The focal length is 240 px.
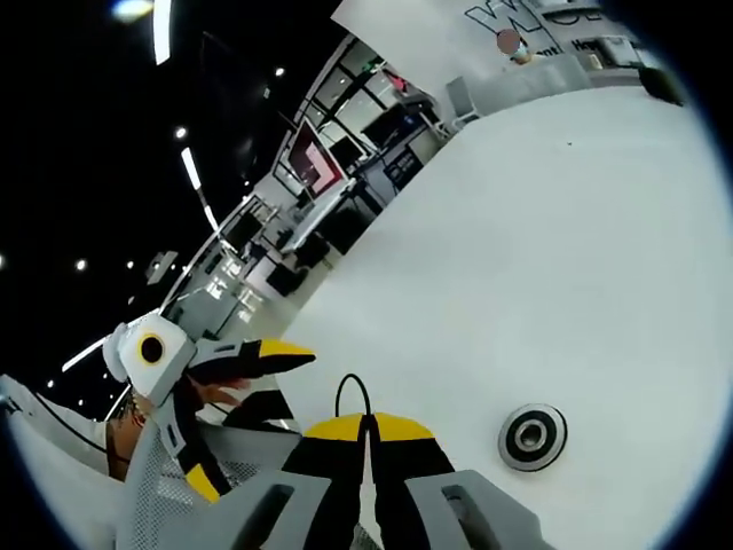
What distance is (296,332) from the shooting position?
18.25 inches

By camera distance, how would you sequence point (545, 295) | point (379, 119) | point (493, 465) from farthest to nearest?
point (379, 119), point (545, 295), point (493, 465)

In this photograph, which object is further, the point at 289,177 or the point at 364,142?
the point at 289,177

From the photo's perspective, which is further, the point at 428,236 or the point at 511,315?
the point at 428,236

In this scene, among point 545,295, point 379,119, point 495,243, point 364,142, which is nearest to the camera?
point 545,295

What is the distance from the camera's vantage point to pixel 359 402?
23.1 centimetres

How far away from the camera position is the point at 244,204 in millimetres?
4068

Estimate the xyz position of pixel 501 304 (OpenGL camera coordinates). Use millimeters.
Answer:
(120, -11, -196)

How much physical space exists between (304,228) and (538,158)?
2.042ft

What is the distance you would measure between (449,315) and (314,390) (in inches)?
7.73

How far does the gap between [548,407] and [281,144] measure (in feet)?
15.918

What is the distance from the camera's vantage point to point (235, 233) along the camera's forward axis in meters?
2.785

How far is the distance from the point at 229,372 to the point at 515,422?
8.98 inches

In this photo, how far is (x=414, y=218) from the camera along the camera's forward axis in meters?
0.462

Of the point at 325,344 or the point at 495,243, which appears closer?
the point at 495,243

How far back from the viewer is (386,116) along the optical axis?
2302 mm

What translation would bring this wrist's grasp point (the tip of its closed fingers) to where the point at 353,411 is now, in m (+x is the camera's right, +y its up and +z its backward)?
(-0.020, -0.061, -0.100)

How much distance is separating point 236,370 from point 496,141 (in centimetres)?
70.2

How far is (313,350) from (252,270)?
321.3 centimetres

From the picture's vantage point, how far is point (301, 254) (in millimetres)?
3304

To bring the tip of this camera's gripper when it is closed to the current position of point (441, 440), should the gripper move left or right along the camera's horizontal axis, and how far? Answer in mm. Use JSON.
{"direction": "right", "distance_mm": 49}

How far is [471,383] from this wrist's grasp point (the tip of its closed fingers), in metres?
0.087

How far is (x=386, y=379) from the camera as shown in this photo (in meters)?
0.230

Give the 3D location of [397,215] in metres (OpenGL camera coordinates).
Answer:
(0.066, 0.174, -0.531)

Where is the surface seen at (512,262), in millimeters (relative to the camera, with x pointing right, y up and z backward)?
(147, 30, -215)

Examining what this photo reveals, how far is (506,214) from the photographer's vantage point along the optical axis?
0.884 ft

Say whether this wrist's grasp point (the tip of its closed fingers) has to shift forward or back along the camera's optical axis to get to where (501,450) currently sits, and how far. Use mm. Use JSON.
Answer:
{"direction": "back", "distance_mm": 23}
